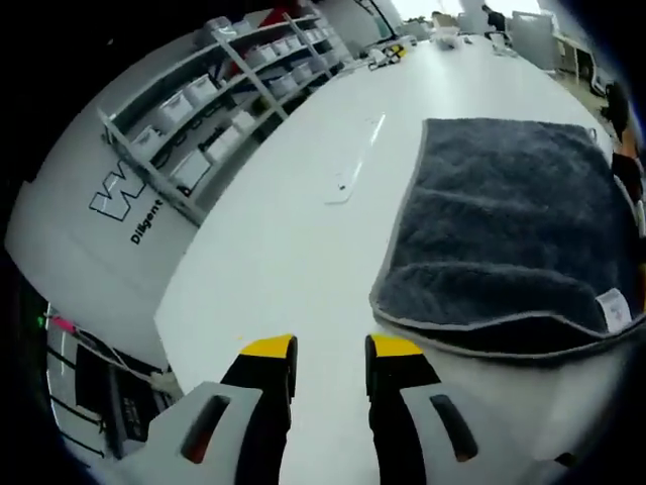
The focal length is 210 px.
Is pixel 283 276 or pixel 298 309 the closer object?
pixel 298 309

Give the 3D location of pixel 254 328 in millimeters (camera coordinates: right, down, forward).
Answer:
(-103, 126, 279)

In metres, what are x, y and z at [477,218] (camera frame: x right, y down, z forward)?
(0.154, -0.023, 0.178)

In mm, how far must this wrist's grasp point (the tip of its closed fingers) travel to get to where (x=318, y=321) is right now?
118

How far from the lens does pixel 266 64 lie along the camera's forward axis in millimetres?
1871

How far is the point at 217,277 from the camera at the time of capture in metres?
0.42

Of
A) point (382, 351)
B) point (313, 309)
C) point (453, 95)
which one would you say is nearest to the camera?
point (382, 351)

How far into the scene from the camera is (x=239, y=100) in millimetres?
2285

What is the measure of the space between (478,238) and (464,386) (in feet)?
0.44

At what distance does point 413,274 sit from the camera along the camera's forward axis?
0.610 ft

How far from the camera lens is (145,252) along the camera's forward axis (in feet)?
5.35

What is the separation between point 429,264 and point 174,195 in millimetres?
1857

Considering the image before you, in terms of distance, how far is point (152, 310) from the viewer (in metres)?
1.62

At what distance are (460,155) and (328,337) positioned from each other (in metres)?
0.29

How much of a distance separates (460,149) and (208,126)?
276.8 cm

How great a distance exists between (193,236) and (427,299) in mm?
2469

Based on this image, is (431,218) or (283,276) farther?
(283,276)

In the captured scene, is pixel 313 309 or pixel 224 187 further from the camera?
pixel 224 187

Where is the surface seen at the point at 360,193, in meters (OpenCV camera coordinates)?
(0.053, -0.073, 0.320)

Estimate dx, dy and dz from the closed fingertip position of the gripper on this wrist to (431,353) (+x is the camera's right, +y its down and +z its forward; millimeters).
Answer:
(93, 45, 26)

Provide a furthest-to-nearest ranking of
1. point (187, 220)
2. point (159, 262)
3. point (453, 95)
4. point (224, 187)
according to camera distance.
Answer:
point (224, 187) → point (187, 220) → point (159, 262) → point (453, 95)

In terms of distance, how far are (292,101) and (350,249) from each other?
338.8cm

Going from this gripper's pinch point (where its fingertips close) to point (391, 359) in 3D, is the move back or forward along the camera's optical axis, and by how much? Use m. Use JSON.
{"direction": "back", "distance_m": 0.046}

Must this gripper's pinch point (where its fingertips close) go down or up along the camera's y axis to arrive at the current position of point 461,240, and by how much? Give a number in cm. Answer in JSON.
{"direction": "up", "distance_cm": 5.1}

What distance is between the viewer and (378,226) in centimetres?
26.7

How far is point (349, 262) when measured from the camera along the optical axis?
26.0 cm

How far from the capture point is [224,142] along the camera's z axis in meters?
1.95
